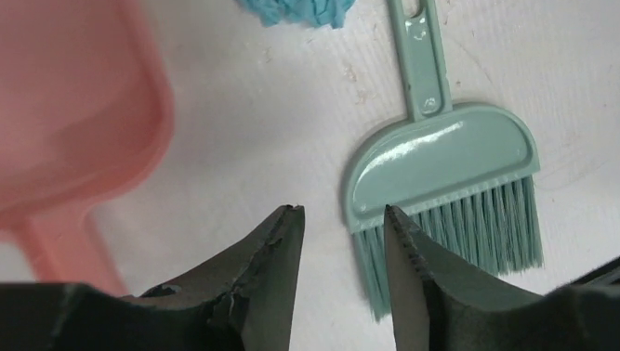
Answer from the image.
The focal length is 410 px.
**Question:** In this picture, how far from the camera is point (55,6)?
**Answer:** 0.180 meters

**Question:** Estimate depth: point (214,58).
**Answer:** 0.195 meters

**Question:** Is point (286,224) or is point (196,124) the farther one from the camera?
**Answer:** point (196,124)

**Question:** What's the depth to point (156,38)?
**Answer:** 0.189 meters

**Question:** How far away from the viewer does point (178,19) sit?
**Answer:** 0.188 meters

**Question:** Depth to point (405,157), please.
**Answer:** 0.224 meters

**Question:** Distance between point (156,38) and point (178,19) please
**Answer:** 0.013 meters

